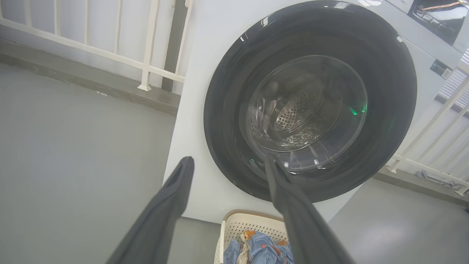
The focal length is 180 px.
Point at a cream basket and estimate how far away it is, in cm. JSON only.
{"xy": [242, 220], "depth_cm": 57.1}
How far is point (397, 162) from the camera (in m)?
1.649
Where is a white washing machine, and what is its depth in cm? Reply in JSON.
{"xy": [315, 72], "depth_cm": 40.4}
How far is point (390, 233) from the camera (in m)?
0.982
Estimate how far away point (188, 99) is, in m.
0.408
